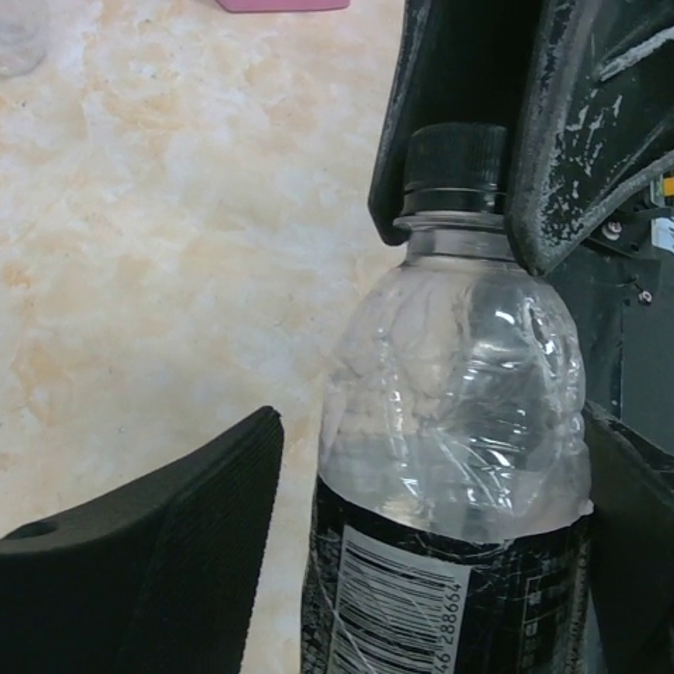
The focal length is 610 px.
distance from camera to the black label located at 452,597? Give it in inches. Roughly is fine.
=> 4
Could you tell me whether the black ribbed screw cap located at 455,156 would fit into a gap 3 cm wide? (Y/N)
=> Y
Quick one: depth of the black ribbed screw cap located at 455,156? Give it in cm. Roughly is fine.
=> 11
